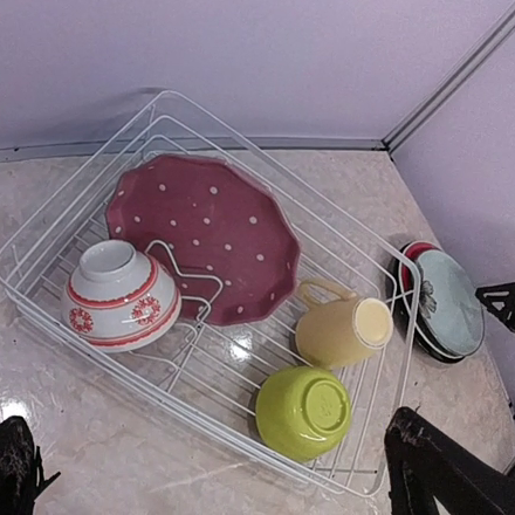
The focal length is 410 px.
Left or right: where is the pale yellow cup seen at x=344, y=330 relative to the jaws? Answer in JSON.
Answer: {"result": "right"}
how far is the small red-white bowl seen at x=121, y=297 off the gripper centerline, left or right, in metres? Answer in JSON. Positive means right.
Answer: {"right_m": -0.066}
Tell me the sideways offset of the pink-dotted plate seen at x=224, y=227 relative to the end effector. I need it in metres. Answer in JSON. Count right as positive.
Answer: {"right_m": 0.019}
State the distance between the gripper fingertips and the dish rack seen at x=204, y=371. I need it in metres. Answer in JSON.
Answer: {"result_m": 0.358}
